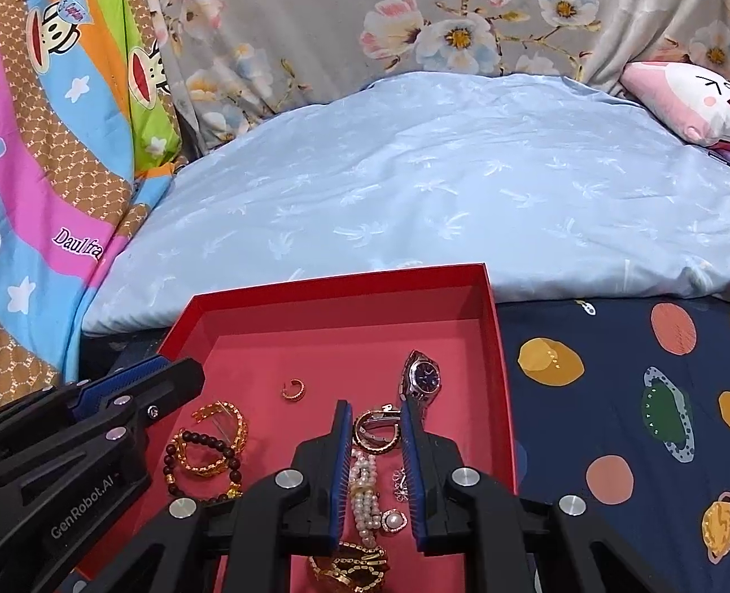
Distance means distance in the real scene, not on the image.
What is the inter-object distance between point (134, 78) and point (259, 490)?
100.3cm

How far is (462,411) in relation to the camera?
195mm

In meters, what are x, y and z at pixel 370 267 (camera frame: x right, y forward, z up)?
(0.004, 0.277, 0.023)

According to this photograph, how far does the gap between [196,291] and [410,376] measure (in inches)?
8.98

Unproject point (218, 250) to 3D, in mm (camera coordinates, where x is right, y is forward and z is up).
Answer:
(-165, 369, 54)

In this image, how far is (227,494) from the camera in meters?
0.178

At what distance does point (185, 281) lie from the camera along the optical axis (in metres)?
0.334

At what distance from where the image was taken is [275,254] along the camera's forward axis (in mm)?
327

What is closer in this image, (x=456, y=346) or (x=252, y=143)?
(x=456, y=346)

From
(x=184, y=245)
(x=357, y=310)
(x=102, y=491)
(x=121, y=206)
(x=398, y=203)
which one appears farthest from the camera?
(x=121, y=206)

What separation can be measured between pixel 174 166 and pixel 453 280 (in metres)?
0.831

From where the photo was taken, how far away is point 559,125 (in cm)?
52.2

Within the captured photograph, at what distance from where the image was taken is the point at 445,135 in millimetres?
526

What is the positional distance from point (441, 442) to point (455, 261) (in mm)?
188

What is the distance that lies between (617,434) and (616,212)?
0.225 metres

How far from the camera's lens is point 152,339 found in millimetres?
345

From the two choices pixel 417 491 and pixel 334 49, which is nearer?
pixel 417 491

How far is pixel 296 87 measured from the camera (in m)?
0.880

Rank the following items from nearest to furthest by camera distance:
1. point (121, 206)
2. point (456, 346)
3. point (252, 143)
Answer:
point (456, 346)
point (121, 206)
point (252, 143)

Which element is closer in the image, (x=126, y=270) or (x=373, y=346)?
(x=373, y=346)

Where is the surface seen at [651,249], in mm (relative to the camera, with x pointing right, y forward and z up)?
(236, 217, 45)

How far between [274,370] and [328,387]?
5.1cm

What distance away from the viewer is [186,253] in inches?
15.23
